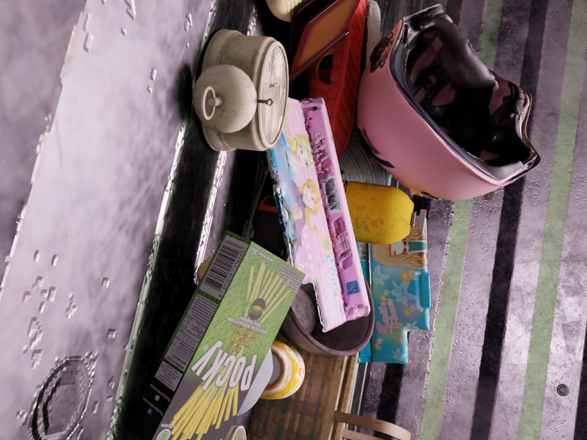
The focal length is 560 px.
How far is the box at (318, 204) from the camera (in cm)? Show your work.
Opposite edges: (288, 99), (338, 325)
Real size ≈ 23.0 cm
Apparent size = √((338 - 288)² + (325 - 99)²) = 231 px
Distance from the camera = focal length × real size / apparent size = 560 × 23.0 / 231 = 55.8 cm
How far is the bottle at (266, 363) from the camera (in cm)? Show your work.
Opposite edges: (210, 256), (253, 406)
Real size ≈ 13.3 cm
Apparent size = √((253 - 210)² + (406 - 256)²) = 156 px
Distance from the camera = focal length × real size / apparent size = 560 × 13.3 / 156 = 47.7 cm
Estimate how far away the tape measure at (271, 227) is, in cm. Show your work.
Opposite edges: (268, 195), (281, 257)
Real size ≈ 6.5 cm
Apparent size = √((281 - 268)² + (257 - 195)²) = 63 px
Distance from the camera = focal length × real size / apparent size = 560 × 6.5 / 63 = 57.8 cm
